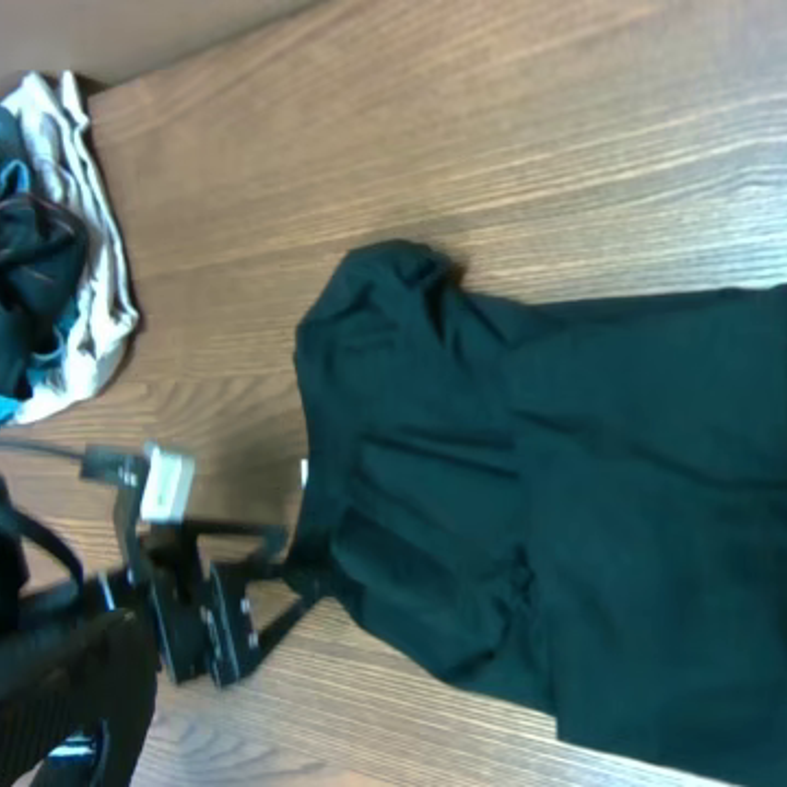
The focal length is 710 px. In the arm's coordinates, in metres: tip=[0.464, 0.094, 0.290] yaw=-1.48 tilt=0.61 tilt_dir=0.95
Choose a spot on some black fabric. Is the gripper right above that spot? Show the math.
Black fabric: at (556, 532)
Where the gripper would land: (760, 441)
Error right in the picture ~ -0.103 m
Error up in the picture ~ -0.056 m
Picture right, in the arm's axes = (cos(yaw), sin(yaw)) = (cos(-1.48), sin(-1.48)) = (0.091, -0.996)
Picture up, in the arm's axes = (-sin(yaw), cos(yaw)) = (0.996, 0.091)
Move = error right * picture right + error up * picture up = -0.103 * (0.091, -0.996) + (-0.056) * (0.996, 0.091) = (-0.065, 0.097) m
New position = tip + move = (0.464, 0.094) + (-0.065, 0.097) = (0.399, 0.191) m
Length of the move = sqrt((-0.065)**2 + 0.097**2) = 0.117 m
Lined up (within 0.02 m)? 0.117 >= 0.02, so no
